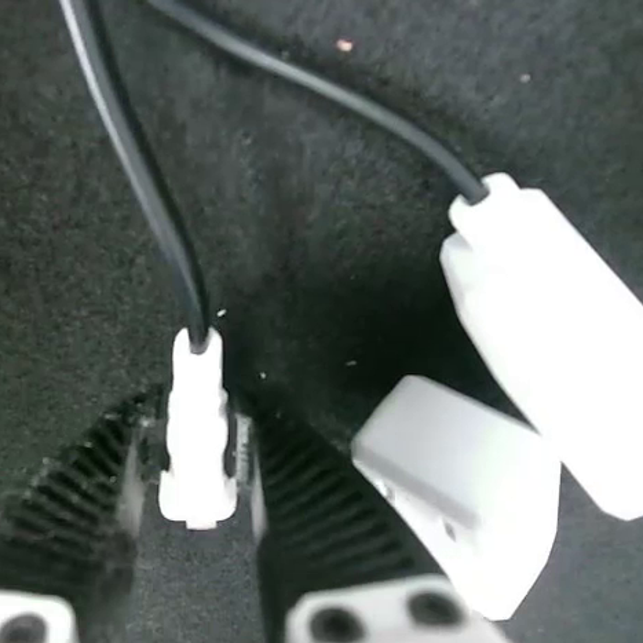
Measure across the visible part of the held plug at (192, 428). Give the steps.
Actual size ~ 1.1 cm
Opposite edges: (165, 427), (227, 431)
Apparent size = sqrt((227 - 165)**2 + (431 - 427)**2) = 62 px
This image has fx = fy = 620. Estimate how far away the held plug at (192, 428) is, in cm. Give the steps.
Depth = focal length * actual size / apparent size = 620 * 1.1 / 62 = 11.0 cm
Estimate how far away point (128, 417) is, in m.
0.116
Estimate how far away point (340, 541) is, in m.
0.090
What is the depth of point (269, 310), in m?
0.115
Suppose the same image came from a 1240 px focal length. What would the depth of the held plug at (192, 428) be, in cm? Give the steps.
Depth = focal length * actual size / apparent size = 1240 * 1.1 / 62 = 22.0 cm
